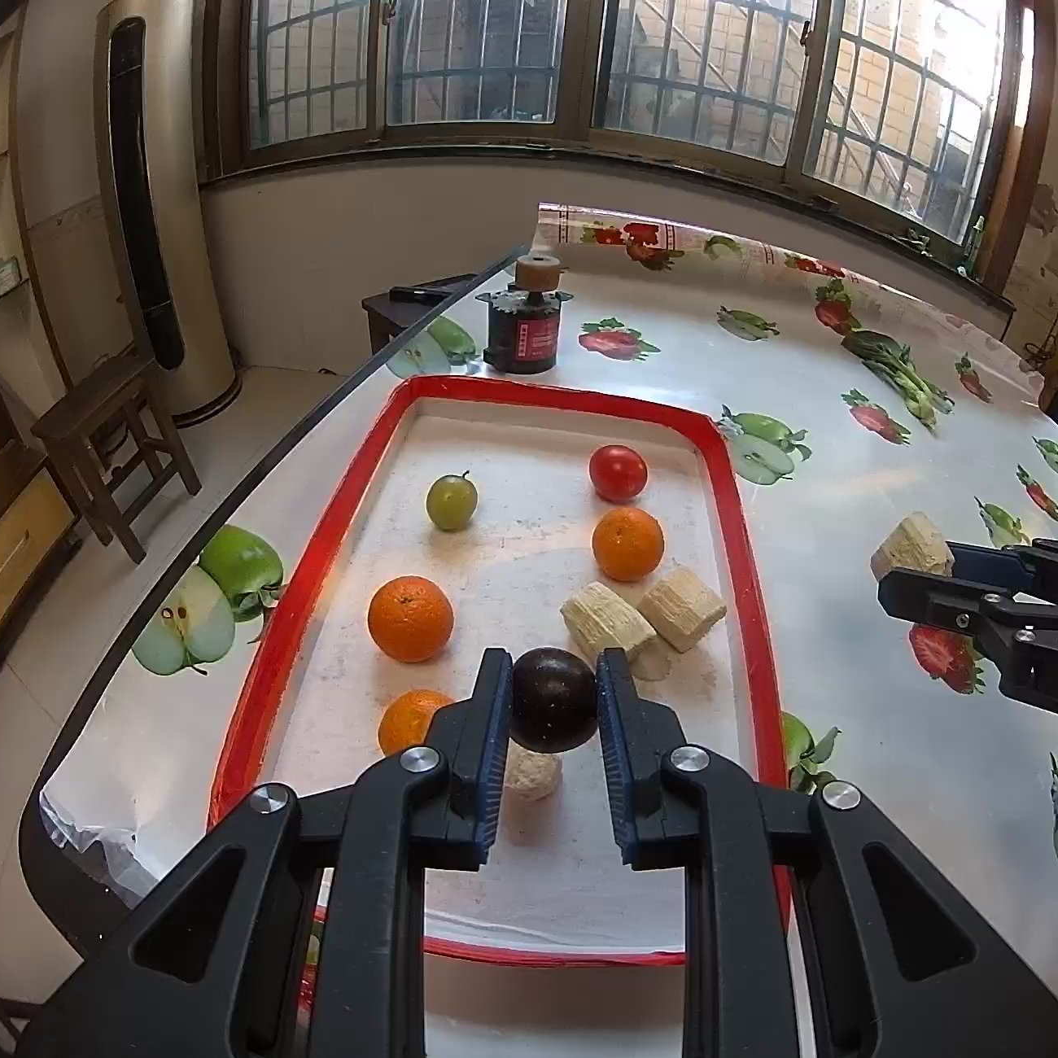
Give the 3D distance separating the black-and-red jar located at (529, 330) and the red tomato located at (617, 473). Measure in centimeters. 16.0 cm
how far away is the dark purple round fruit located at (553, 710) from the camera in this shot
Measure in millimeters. 108 mm
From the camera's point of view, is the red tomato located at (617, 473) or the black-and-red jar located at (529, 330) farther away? the black-and-red jar
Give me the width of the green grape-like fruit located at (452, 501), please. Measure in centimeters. 2.7 cm
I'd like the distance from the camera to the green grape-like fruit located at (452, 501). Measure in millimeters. 250 mm
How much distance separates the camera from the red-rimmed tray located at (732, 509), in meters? 0.263 m
